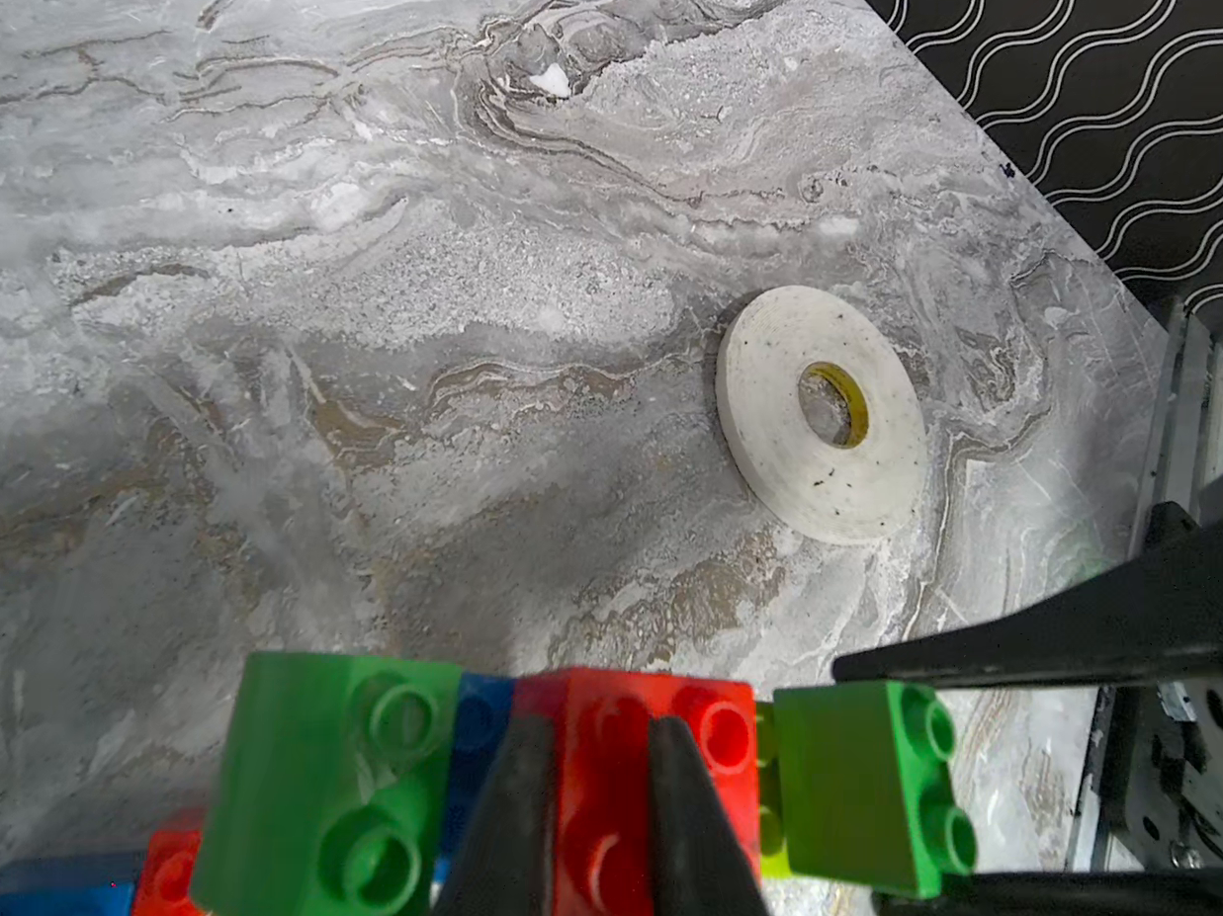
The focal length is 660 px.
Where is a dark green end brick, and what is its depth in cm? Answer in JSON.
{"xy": [868, 789], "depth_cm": 12.2}
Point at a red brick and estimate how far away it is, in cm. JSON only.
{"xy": [628, 800], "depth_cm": 9.0}
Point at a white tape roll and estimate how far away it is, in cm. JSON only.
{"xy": [823, 413], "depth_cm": 32.4}
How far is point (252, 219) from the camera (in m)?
0.242
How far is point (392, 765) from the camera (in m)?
0.091
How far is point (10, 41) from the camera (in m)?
0.229
